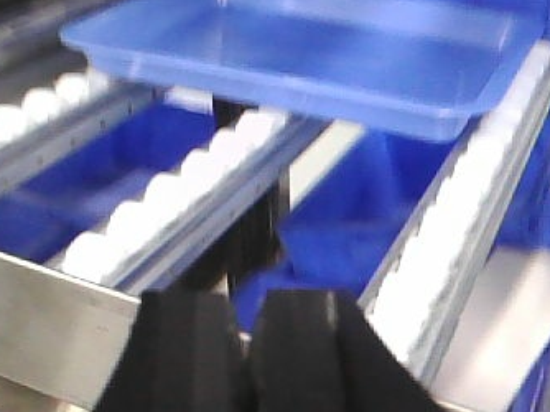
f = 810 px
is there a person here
No.

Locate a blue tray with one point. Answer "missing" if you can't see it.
[316, 50]

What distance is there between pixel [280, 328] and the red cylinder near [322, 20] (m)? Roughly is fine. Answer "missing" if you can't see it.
missing

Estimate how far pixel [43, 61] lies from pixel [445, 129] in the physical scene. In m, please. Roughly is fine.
About 0.33 m.

